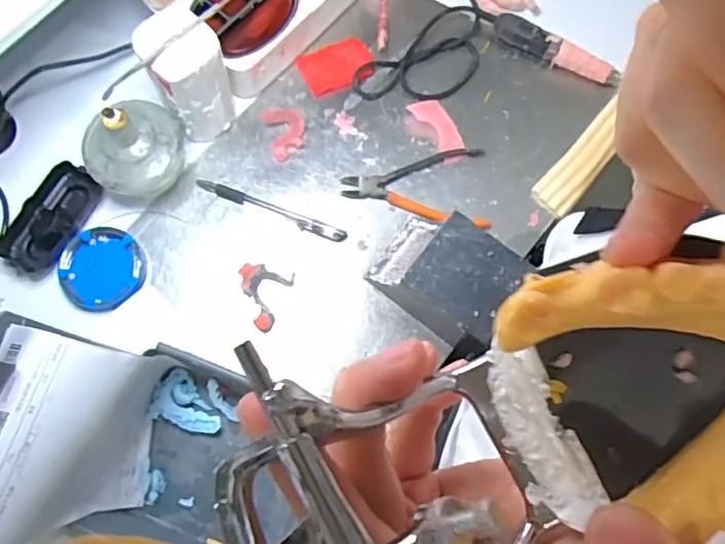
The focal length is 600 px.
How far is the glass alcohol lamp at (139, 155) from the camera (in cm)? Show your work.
Endpoints: (81, 149), (184, 149)
True size: about 9.7 cm
Size in the image = 184 - 81 = 103 px
Depth = focal length * true size / size in the image = 600 * 9.7 / 103 = 56.5 cm
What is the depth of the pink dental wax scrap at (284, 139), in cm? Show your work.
Endpoints: (283, 108), (283, 162)
True size: about 5.7 cm
Size in the image = 162 - 108 = 54 px
Depth = focal length * true size / size in the image = 600 * 5.7 / 54 = 63.3 cm
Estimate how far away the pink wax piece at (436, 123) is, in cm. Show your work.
Endpoints: (419, 101), (456, 148)
True size: about 6.3 cm
Size in the image = sqrt((456 - 419)^2 + (148 - 101)^2) = 60 px
Depth = focal length * true size / size in the image = 600 * 6.3 / 60 = 63.0 cm
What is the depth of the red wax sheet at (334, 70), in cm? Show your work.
Endpoints: (303, 80), (371, 52)
True size: about 8.0 cm
Size in the image = sqrt((371 - 303)^2 + (80 - 52)^2) = 74 px
Depth = focal length * true size / size in the image = 600 * 8.0 / 74 = 64.9 cm
